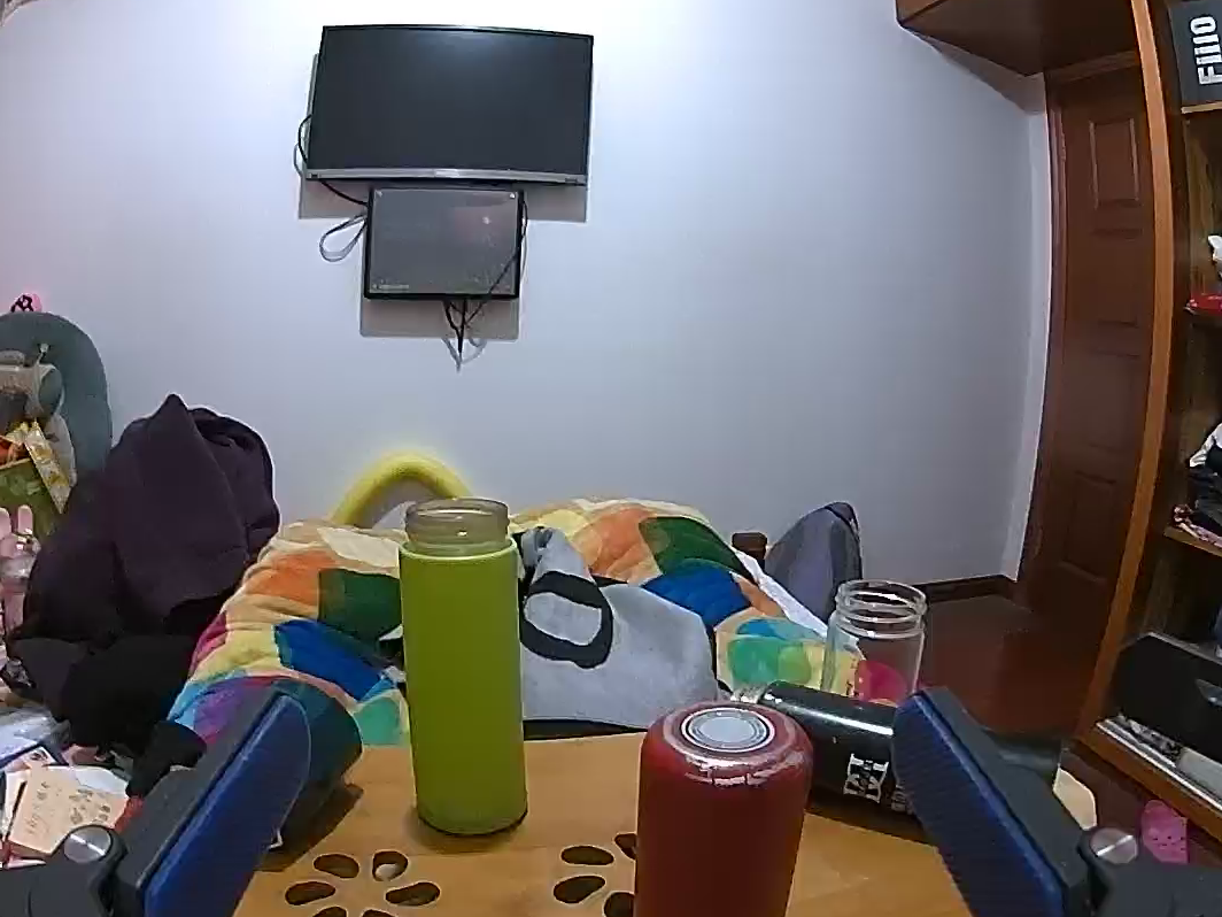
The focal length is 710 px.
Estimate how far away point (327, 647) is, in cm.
79.7
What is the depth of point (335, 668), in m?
0.768
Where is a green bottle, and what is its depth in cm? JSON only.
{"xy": [458, 562], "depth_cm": 33.5}
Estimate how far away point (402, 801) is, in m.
0.385
